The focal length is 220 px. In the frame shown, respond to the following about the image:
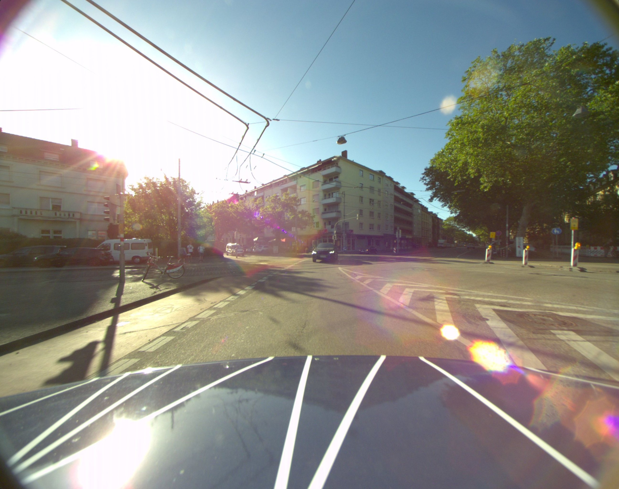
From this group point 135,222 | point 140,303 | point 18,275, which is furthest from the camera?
point 135,222

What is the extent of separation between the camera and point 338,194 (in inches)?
1524

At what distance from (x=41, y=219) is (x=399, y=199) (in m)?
68.5

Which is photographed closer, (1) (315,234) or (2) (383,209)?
(1) (315,234)

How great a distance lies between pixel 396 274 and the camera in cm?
828

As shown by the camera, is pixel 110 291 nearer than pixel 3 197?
Yes

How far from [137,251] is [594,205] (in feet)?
149

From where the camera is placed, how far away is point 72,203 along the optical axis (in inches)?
1233

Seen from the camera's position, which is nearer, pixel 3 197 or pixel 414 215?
pixel 3 197

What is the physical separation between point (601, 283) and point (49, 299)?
15.9m

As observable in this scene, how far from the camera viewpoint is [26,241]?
61.3 ft

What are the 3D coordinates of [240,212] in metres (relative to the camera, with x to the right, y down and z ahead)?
(-14.70, -7.29, 45.63)

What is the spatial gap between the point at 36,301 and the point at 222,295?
476cm

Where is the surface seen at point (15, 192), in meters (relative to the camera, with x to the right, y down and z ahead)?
(-38.03, -6.96, 27.96)

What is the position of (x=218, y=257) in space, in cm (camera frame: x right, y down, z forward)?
(-1097, 125, 2579)

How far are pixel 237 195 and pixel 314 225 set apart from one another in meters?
28.5

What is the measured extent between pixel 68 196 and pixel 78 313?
40.1 m

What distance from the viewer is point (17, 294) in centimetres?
655

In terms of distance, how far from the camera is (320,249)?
19.0 meters

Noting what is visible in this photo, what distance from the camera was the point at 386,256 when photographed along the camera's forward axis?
18093 mm

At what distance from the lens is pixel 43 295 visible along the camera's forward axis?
6.57m

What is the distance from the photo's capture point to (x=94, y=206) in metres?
33.0

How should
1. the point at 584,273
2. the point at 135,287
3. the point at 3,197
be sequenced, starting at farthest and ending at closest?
1. the point at 3,197
2. the point at 584,273
3. the point at 135,287
